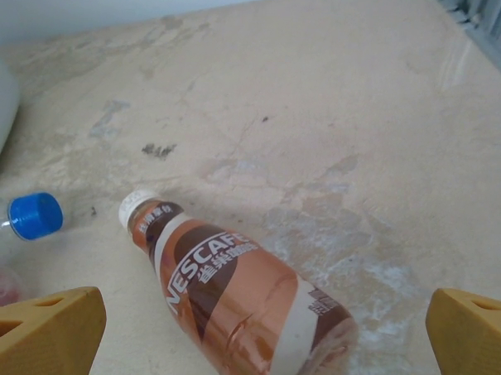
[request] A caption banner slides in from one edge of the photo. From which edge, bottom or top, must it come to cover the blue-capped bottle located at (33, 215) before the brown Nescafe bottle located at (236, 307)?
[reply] Top
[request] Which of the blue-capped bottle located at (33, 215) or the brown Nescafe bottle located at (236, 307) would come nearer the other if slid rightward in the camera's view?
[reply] The blue-capped bottle
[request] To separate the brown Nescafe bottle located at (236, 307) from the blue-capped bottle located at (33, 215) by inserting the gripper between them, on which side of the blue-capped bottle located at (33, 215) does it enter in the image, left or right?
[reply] Right
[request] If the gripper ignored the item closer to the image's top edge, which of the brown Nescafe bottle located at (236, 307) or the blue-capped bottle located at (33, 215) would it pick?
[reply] The brown Nescafe bottle
